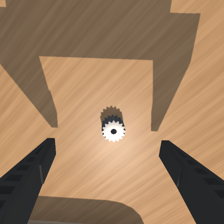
For point 97,214 versus point 105,12, closer to the camera is point 105,12.
The photo places point 99,165 at a depth of eighteen centimetres.
Measured from the camera, the gear seen at 112,125 is fourteen centimetres away.
As the crow flies, the gear seen at 112,125 to point 3,81 is eleven centimetres.
The camera depth at point 146,5 is thirteen centimetres.
The distance from the camera to point 69,200 is nineteen centimetres.
